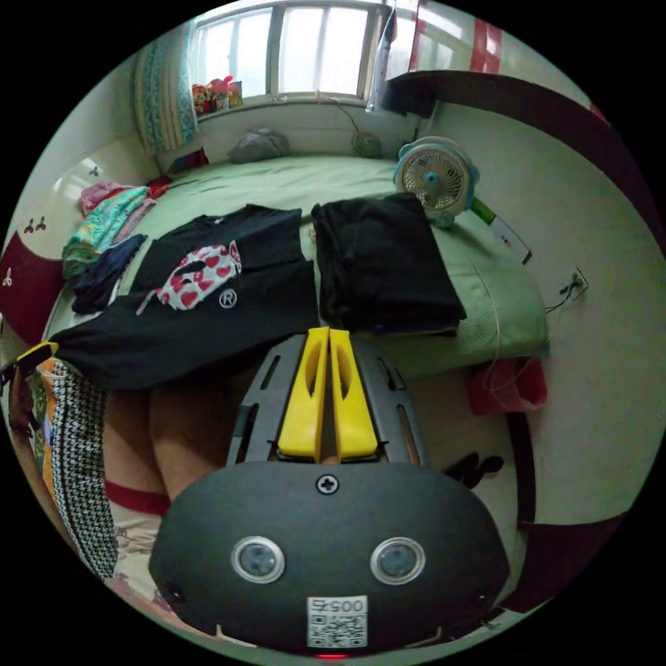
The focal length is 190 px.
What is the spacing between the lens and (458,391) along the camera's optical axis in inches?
29.37

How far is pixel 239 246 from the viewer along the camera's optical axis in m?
0.40

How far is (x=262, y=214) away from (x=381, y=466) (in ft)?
2.11

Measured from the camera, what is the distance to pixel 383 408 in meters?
0.07

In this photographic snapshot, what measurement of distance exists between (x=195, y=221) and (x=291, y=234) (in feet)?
1.21

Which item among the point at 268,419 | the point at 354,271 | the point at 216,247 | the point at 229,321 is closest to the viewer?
the point at 268,419

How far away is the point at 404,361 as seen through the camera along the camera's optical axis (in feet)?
1.12

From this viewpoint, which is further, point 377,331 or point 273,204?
point 273,204

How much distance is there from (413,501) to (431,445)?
2.632ft

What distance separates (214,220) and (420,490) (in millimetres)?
706

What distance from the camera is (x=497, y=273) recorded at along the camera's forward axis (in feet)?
1.42

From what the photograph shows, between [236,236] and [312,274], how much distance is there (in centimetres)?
25.4

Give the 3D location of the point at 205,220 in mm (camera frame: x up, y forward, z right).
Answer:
(370, 462, -408)

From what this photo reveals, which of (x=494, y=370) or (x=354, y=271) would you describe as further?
(x=494, y=370)

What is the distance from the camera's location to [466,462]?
0.60 meters

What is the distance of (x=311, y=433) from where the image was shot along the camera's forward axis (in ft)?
0.21

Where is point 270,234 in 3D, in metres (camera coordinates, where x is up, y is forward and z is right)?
(0.250, 0.417, -0.155)

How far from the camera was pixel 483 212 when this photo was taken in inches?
26.27

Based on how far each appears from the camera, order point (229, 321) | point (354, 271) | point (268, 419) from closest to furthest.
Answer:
point (268, 419) < point (354, 271) < point (229, 321)

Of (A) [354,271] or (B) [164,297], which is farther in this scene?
(B) [164,297]

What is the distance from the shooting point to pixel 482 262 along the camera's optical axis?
17.58 inches

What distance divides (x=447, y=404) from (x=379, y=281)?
2.348ft

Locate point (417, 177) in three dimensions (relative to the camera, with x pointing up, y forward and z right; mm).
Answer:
(506, 457, 261)
